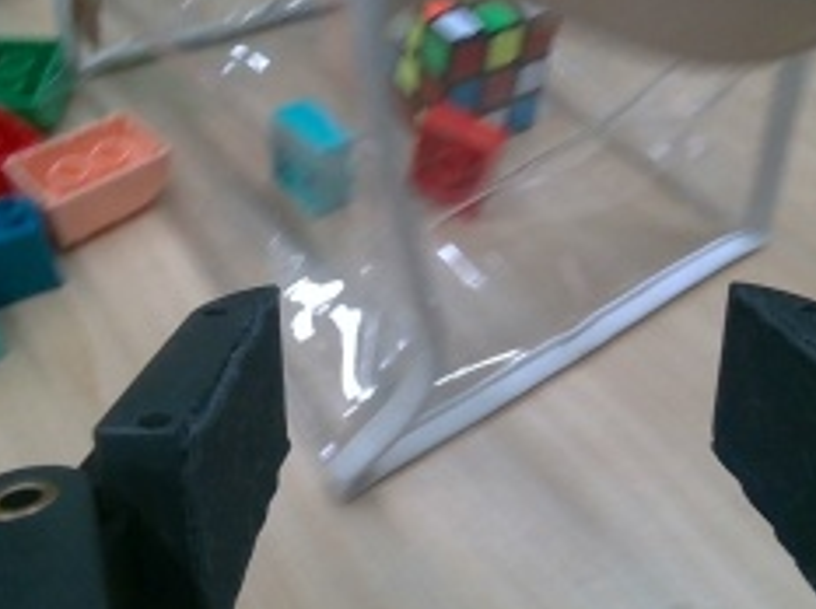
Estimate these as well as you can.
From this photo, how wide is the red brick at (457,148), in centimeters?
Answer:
3.0 centimeters
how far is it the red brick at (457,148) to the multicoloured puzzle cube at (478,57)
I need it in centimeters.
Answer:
3.9 centimeters
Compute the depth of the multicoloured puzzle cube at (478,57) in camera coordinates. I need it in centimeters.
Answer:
29.8 centimeters
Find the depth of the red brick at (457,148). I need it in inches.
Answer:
11.4 inches
